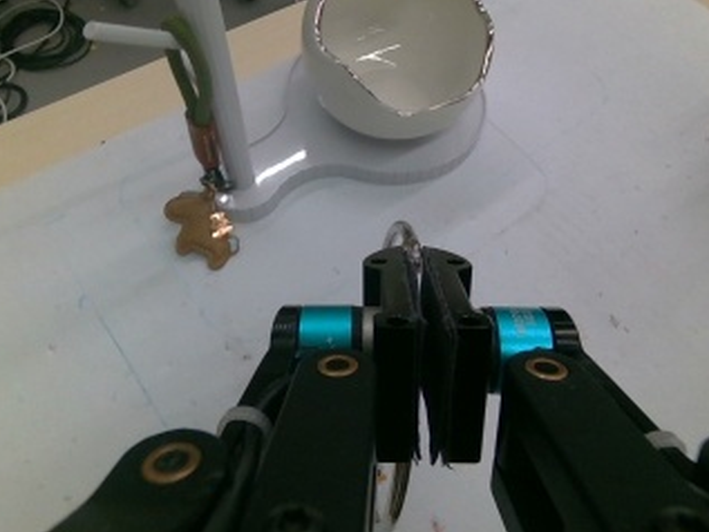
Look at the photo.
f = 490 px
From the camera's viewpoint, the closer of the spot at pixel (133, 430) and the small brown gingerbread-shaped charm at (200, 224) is the spot at pixel (133, 430).
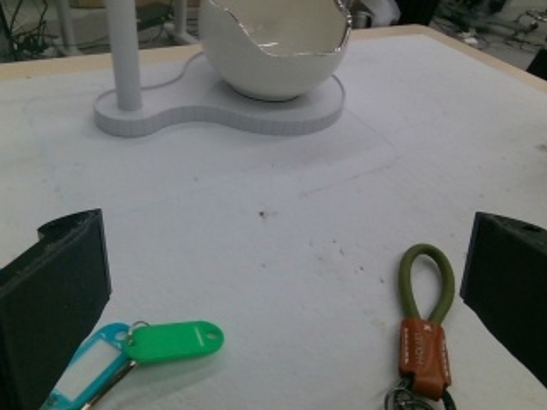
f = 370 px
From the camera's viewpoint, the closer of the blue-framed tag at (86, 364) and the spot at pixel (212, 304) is the blue-framed tag at (86, 364).
